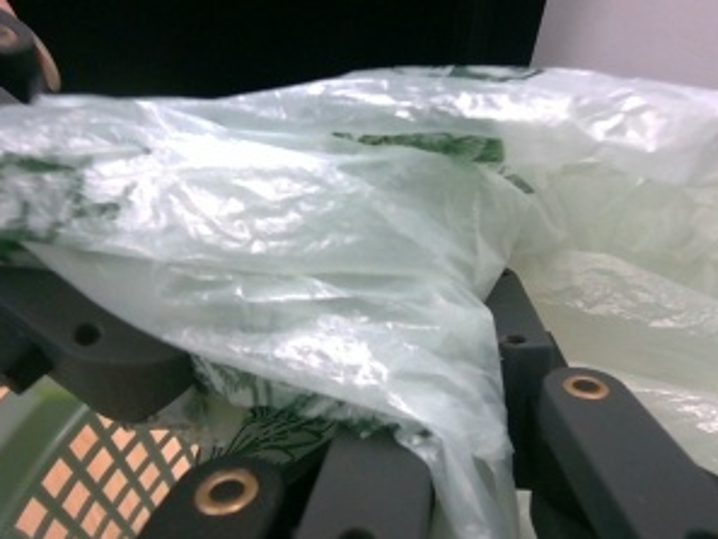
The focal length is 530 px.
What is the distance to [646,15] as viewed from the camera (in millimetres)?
1329

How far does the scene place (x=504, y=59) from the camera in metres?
1.480

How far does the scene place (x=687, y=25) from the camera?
1.253 m

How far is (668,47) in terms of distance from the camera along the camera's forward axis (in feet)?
4.288
